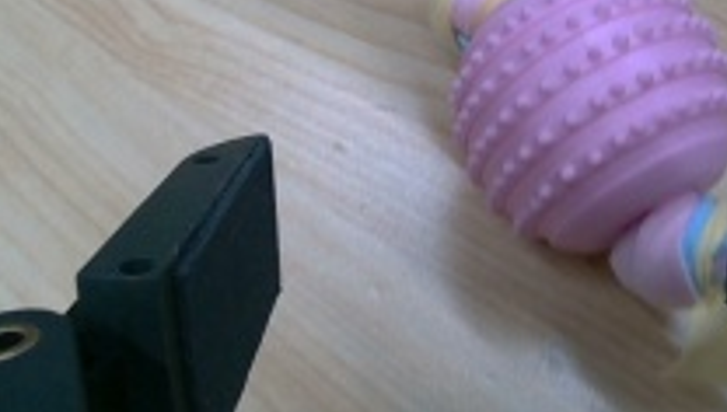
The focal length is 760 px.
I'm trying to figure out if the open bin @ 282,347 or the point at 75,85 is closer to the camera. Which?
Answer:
I'd need a view that shows the open bin, and this one doesn't.
